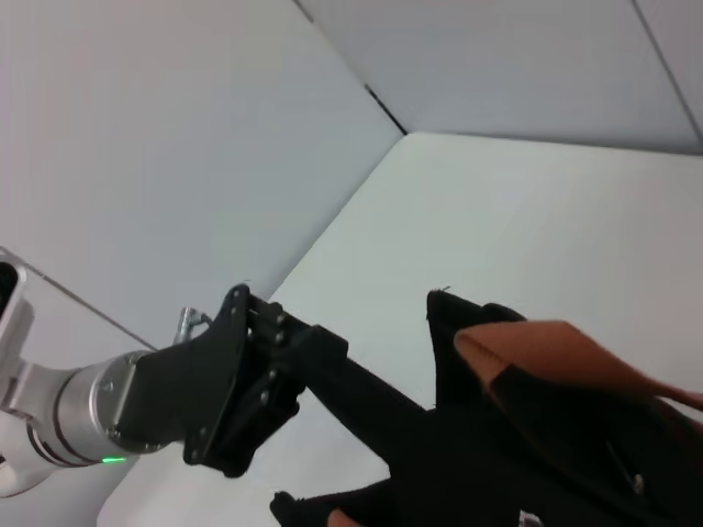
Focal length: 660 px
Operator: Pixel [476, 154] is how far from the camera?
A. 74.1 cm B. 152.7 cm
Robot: A.
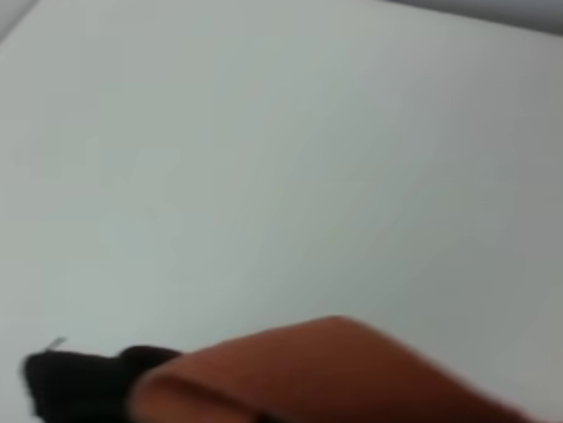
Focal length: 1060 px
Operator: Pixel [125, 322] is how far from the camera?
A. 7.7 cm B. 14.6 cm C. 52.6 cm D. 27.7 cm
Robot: C.
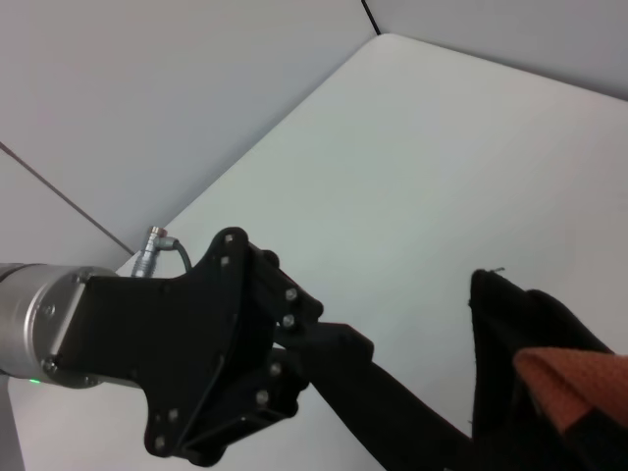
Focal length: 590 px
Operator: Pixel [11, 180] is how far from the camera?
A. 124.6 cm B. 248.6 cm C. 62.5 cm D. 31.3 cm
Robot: C.
